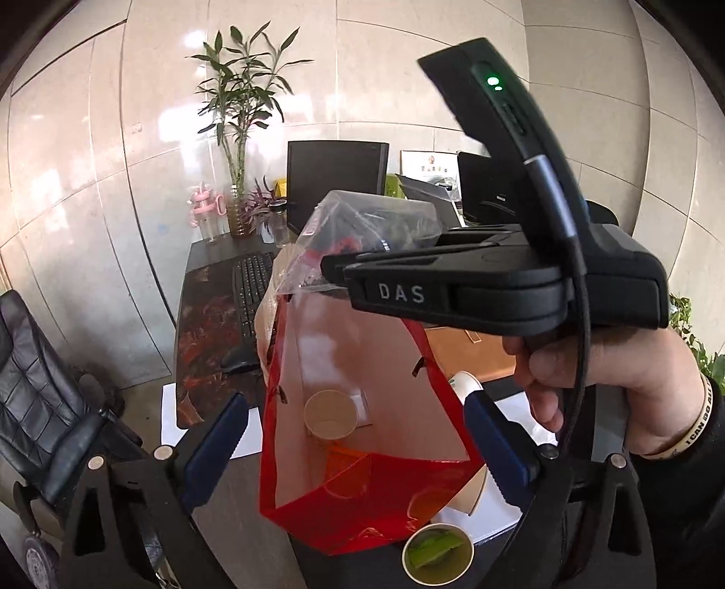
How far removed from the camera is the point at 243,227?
3.514ft

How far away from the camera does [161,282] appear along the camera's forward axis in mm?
1133

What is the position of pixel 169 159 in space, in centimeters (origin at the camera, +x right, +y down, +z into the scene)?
(-80.5, -66.3, 85.0)

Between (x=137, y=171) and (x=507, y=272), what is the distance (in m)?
1.37

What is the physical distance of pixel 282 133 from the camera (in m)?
1.03

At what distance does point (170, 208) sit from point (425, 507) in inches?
53.19

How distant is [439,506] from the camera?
0.469 ft

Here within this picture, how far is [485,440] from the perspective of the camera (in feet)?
0.29

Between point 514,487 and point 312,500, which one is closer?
point 514,487

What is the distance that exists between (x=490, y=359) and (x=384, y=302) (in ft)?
1.55

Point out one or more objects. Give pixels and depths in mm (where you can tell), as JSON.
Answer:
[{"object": "red bag", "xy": [362, 453]}, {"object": "paper cup", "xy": [328, 415], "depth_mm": 347}]

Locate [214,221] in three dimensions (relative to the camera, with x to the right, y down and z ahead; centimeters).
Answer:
(-63.8, -41.5, 107.8)

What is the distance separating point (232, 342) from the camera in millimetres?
576

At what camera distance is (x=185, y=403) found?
440 millimetres

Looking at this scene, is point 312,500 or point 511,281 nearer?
point 511,281

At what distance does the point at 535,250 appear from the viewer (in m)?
0.07

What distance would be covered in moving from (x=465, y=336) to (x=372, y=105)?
1240 millimetres

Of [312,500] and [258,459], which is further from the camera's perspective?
[258,459]
